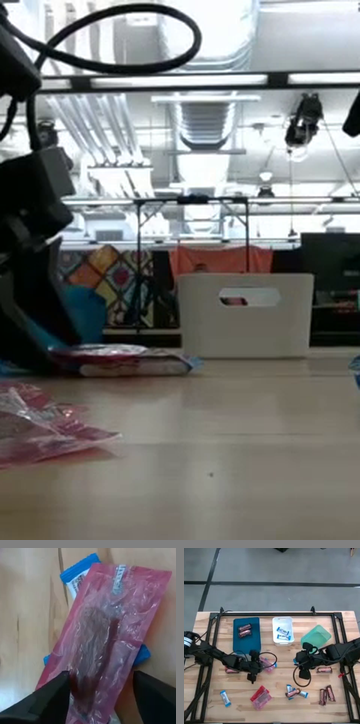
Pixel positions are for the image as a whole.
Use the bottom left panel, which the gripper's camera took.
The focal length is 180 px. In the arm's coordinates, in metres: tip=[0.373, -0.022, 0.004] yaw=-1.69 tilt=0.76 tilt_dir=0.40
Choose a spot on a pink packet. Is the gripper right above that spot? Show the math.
Pink packet: pixel (101, 641)
Going straight down, the gripper lands at: (102, 678)
Gap right in the picture ≈ 0.001 m
Gap up in the picture ≈ 0.022 m
Picture right, in the arm's axes = (cos(yaw), sin(yaw)) = (cos(-1.69), sin(-1.69)) = (-0.119, -0.993)
Picture up, in the arm's axes = (-sin(yaw), cos(yaw)) = (0.993, -0.119)
Move = gap right * picture right + gap up * picture up = 0.001 * (-0.119, -0.993) + 0.022 * (0.993, -0.119) = (0.022, -0.004) m
Goal = tip + move = (0.373, -0.022) + (0.022, -0.004) = (0.395, -0.026) m
Distance to move = sqrt(0.022^2 + (-0.004)^2) = 0.022 m
Lined up (within 0.02 m)? 0.022 >= 0.02, so no
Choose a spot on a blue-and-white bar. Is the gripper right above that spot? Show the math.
Blue-and-white bar: pixel (76, 575)
Going straight down, the gripper lands at: (102, 678)
Gap right in the picture ≈ -0.018 m
Gap up in the picture ≈ 0.080 m
Picture right, in the arm's axes = (cos(yaw), sin(yaw)) = (cos(-1.69), sin(-1.69)) = (-0.119, -0.993)
Picture up, in the arm's axes = (-sin(yaw), cos(yaw)) = (0.993, -0.119)
Move = gap right * picture right + gap up * picture up = -0.018 * (-0.119, -0.993) + 0.080 * (0.993, -0.119) = (0.082, 0.008) m
Goal = tip + move = (0.373, -0.022) + (0.082, 0.008) = (0.455, -0.014) m
Distance to move = sqrt(0.082^2 + 0.008^2) = 0.082 m
Lined up (within 0.02 m)? 0.082 >= 0.02, so no
